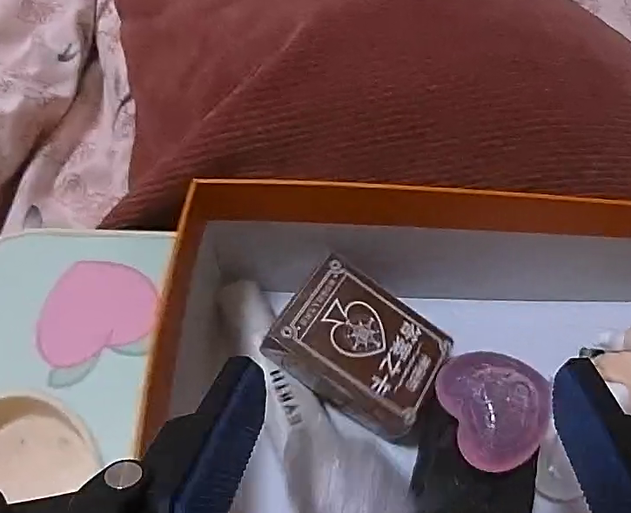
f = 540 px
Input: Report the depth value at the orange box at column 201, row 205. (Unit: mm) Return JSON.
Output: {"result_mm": 170}
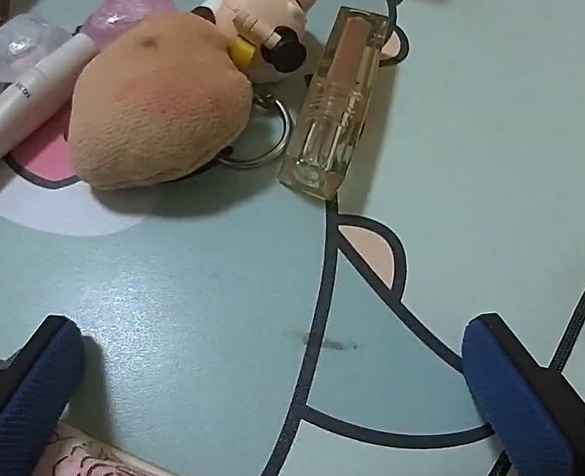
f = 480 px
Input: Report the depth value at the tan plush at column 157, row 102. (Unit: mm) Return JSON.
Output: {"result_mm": 110}
